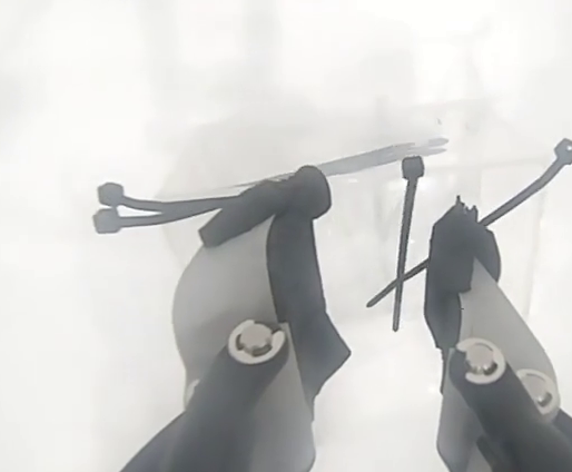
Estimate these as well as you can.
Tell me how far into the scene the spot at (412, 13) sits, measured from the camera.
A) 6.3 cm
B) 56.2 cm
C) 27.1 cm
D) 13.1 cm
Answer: D
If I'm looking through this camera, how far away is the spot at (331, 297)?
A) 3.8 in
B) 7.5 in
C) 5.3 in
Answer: B
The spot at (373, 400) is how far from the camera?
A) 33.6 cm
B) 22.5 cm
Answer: B
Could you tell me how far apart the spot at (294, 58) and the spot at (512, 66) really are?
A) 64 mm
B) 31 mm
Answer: A
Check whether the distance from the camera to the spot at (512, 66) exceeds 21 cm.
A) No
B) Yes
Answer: A
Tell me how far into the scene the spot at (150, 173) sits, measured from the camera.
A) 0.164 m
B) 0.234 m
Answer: A
